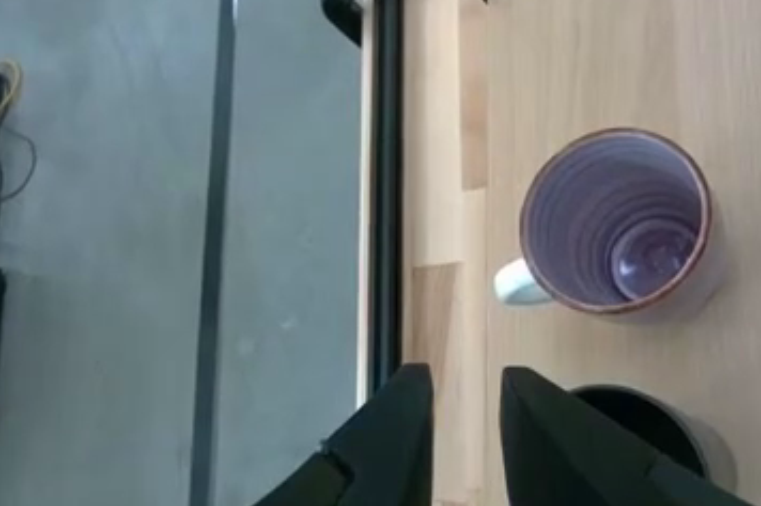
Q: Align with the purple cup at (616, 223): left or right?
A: The answer is right.
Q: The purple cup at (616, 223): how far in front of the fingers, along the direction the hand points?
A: About 275 mm along the axis.
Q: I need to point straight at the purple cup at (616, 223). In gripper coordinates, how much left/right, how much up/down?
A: You'd move 107 mm right and 49 mm down.
